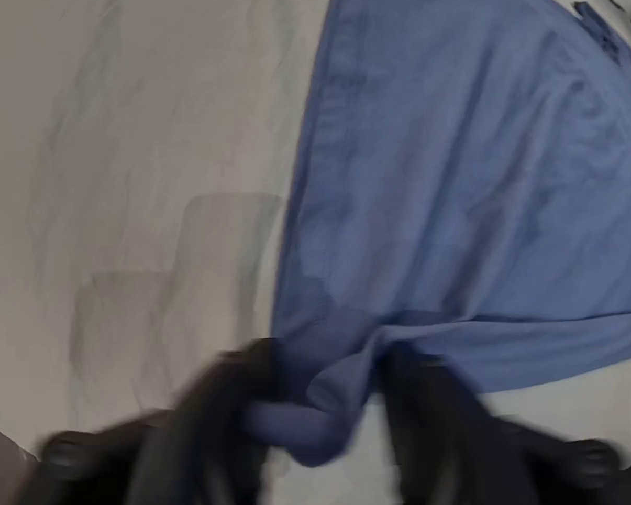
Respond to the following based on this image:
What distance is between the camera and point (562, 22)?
0.230 m

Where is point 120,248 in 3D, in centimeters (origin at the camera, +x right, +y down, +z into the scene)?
(-8.7, 0.1, 11.7)

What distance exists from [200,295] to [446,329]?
0.111 m

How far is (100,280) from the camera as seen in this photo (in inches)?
4.45

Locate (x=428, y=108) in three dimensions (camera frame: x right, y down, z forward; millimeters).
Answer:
(66, -83, 150)

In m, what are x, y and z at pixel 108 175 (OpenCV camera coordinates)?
(-0.102, -0.033, 0.120)

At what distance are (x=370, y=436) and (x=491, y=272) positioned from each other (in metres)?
0.101

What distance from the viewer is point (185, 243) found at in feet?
0.400

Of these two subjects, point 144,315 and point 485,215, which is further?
point 485,215

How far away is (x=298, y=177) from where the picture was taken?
13.4cm

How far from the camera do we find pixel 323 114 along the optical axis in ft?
0.462

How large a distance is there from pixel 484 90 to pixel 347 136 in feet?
0.379

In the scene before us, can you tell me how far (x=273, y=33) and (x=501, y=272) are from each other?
19.0 centimetres

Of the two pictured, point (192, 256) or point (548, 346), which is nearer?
point (192, 256)

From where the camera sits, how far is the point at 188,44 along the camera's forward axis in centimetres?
13.5

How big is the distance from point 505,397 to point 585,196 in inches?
6.36

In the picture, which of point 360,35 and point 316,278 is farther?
point 360,35

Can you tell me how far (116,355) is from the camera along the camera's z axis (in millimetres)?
109

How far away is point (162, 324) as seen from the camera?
116 millimetres

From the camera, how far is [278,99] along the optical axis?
138mm

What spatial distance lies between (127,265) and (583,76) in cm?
45.4
